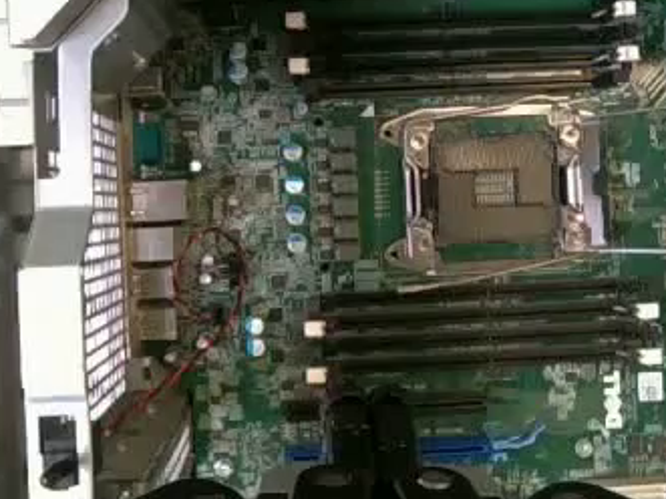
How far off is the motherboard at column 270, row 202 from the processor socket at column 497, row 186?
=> 104 mm
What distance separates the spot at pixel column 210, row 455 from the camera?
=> 366 mm
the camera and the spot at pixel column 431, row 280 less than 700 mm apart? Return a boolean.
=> True
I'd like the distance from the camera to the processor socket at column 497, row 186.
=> 365 mm
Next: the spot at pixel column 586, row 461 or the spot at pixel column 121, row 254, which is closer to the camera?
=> The spot at pixel column 121, row 254
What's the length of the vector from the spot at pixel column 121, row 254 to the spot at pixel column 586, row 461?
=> 229 mm
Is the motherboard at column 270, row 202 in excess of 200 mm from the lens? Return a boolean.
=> True
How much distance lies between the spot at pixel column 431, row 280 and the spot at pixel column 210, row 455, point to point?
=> 128 mm
